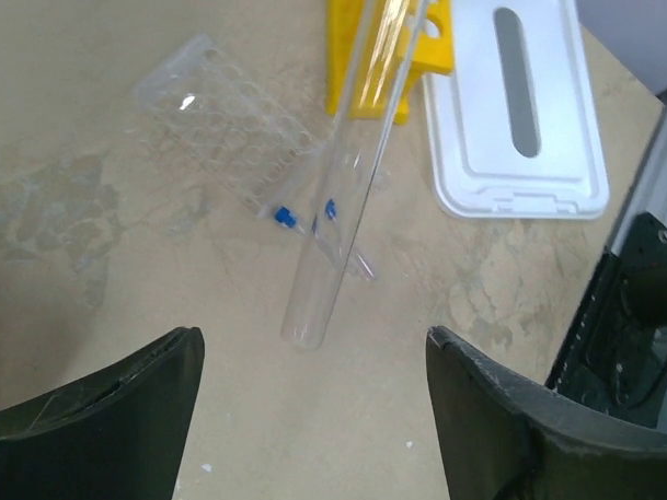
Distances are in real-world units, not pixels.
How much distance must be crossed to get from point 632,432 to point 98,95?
0.402m

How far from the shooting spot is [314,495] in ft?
1.179

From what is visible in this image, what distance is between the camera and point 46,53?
360 mm

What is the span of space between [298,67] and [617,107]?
394 millimetres

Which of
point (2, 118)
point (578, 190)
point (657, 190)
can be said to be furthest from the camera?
point (657, 190)

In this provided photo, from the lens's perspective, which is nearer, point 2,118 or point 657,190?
point 2,118

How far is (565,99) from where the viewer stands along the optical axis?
0.512m

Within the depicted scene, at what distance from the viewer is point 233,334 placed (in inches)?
14.31

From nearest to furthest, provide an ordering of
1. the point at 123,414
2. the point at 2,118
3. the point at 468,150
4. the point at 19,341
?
the point at 123,414 < the point at 19,341 < the point at 2,118 < the point at 468,150

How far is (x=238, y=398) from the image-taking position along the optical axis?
1.166 ft

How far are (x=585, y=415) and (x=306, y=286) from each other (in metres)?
0.318

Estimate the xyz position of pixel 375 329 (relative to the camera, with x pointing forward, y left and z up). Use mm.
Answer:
(402, -35, -68)

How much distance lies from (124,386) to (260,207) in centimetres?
30.4

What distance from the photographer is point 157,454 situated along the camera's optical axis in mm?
109

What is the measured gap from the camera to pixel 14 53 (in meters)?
0.353

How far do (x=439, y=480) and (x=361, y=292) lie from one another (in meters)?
0.173

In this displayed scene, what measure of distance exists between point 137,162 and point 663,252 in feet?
1.787

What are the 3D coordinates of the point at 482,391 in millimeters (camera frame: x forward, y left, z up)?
(93, -30, -28)

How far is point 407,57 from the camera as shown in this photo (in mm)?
352

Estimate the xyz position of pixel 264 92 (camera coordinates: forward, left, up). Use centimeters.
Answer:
(41.2, 6.0, 13.7)

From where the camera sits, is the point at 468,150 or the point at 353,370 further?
the point at 468,150

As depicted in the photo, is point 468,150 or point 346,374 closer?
point 346,374

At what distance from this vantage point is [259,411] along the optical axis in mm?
358
